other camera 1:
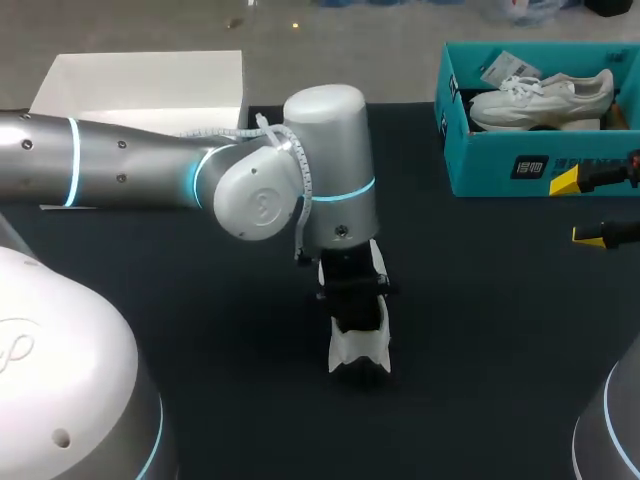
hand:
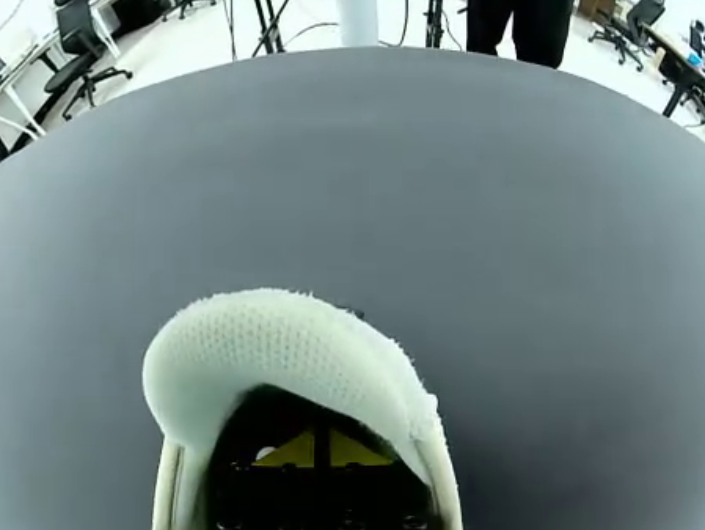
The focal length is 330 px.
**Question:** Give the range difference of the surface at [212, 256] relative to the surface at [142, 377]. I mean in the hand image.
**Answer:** 3.3 cm.

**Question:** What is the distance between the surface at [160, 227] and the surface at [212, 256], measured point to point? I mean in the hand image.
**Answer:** 5.3 cm.

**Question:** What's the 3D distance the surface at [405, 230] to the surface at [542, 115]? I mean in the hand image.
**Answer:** 18.7 cm.

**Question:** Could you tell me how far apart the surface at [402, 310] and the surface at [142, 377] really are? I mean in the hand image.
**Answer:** 14.6 cm.

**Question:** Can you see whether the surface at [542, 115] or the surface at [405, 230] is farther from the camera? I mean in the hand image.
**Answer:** The surface at [542, 115].

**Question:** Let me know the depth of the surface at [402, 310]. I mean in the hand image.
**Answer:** 16.2 cm.

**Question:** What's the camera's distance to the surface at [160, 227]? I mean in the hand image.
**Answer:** 19.4 cm.

